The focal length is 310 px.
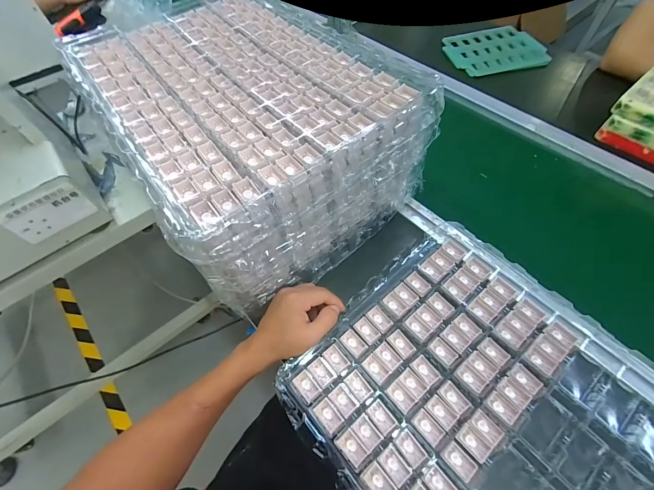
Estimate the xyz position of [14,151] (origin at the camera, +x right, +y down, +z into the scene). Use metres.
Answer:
(-0.561, -0.169, 0.549)

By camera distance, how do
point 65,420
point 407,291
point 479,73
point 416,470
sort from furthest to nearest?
point 65,420 > point 479,73 > point 407,291 > point 416,470

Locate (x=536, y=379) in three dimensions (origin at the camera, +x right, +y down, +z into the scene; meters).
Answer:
(0.251, 0.162, 0.367)

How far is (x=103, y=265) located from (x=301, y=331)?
1131mm

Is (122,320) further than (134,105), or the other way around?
(122,320)

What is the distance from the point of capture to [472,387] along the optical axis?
0.375 metres

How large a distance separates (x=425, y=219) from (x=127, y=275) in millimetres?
1131

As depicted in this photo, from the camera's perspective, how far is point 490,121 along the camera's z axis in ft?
2.139

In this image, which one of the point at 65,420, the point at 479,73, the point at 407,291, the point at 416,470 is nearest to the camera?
the point at 416,470

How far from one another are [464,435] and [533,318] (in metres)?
0.181

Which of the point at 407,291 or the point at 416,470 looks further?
the point at 407,291

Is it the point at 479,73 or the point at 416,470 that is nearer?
the point at 416,470

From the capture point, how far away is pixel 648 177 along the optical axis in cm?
54.6

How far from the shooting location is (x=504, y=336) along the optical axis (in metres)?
0.403

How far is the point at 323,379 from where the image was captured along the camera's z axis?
38.7cm

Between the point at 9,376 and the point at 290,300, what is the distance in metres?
1.296

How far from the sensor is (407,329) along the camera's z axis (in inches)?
15.93

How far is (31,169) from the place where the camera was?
1.748 ft

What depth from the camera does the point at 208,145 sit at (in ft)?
1.198

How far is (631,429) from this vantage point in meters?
0.338

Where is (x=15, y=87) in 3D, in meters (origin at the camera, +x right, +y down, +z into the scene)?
(-0.617, -0.313, 0.605)

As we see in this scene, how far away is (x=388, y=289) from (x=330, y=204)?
148 mm

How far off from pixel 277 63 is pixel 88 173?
1.799 feet
